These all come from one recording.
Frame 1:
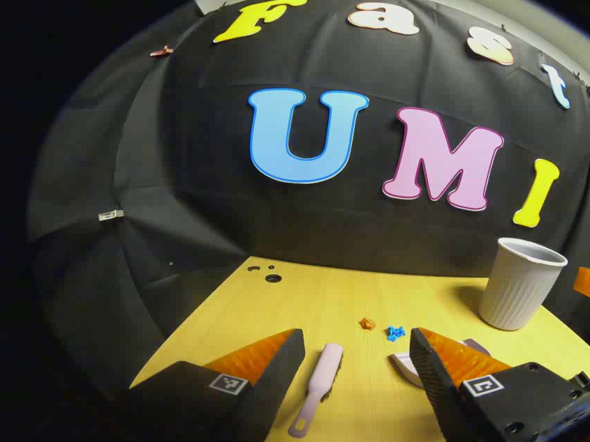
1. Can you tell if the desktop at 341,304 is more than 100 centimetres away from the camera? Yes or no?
No.
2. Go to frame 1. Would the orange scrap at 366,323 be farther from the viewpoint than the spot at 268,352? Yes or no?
Yes.
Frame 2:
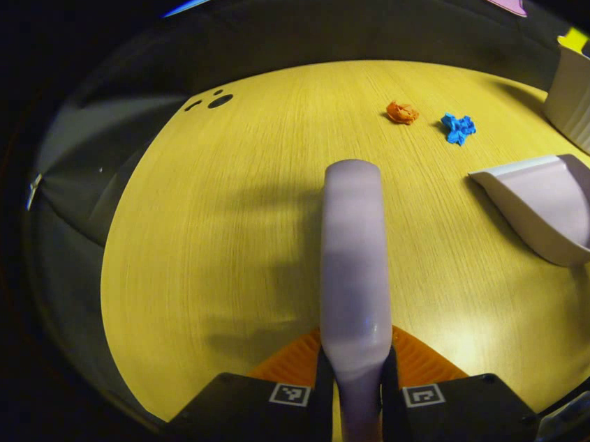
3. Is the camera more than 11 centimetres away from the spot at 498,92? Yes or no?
Yes.
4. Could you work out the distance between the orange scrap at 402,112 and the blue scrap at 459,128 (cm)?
7.4 centimetres.
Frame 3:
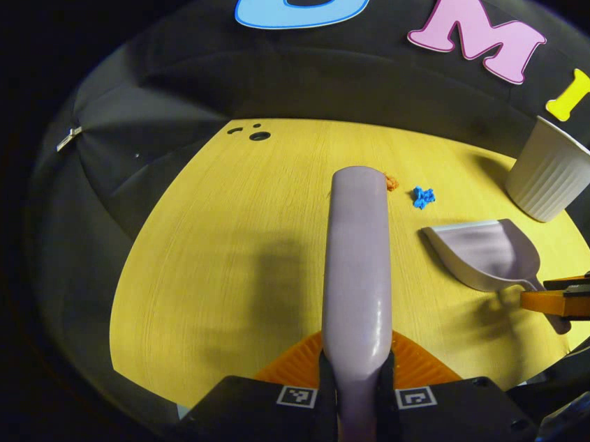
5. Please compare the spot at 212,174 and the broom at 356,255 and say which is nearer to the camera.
The broom at 356,255.
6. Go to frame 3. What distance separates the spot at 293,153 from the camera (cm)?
47.8 centimetres.
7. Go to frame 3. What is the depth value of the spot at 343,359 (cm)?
8.9 centimetres.
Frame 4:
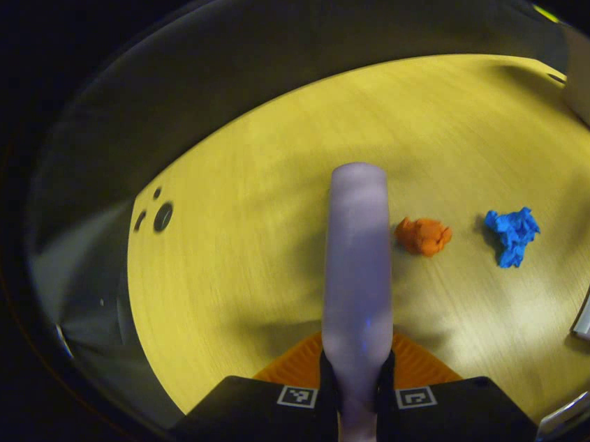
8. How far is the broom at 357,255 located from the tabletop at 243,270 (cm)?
12.6 centimetres.
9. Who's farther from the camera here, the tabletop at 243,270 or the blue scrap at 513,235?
The tabletop.
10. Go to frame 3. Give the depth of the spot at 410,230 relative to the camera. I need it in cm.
32.2 centimetres.
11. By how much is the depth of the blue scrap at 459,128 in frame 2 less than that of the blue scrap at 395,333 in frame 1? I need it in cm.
23.5 centimetres.
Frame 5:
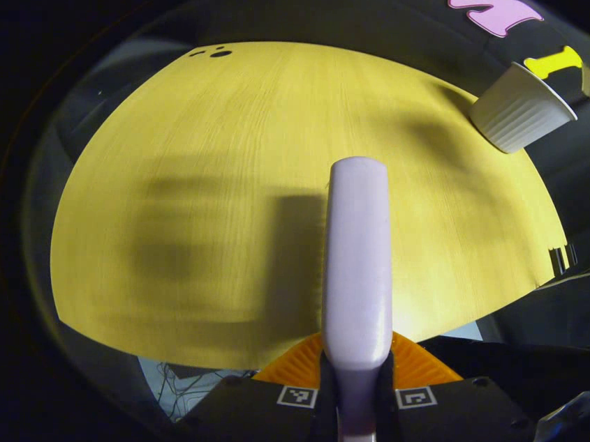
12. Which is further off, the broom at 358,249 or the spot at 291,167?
The spot at 291,167.
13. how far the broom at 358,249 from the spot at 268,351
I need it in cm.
12.9 centimetres.
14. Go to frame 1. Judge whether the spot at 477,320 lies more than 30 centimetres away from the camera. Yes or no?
Yes.
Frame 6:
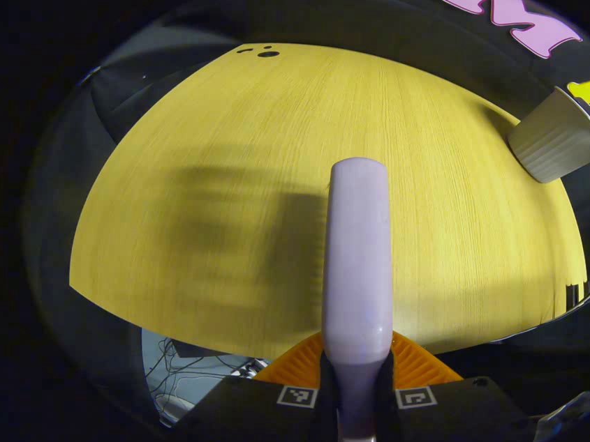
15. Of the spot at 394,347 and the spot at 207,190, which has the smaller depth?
The spot at 394,347.
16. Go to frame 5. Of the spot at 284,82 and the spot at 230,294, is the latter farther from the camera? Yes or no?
No.
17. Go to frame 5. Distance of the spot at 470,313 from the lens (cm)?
17.6 centimetres.
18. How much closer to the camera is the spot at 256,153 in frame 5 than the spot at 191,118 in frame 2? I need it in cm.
12.2 centimetres.
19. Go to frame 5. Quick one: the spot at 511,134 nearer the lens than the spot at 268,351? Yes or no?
No.
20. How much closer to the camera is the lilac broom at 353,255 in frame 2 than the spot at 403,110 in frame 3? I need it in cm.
40.3 centimetres.
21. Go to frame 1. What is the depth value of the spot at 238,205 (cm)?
73.3 centimetres.
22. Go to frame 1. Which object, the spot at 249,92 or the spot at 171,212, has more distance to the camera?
The spot at 171,212.
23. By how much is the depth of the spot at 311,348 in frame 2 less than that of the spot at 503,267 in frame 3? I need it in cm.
13.9 centimetres.
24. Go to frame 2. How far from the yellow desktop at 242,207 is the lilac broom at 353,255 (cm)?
14.1 centimetres.
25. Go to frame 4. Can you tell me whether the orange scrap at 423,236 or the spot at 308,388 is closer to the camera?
The spot at 308,388.
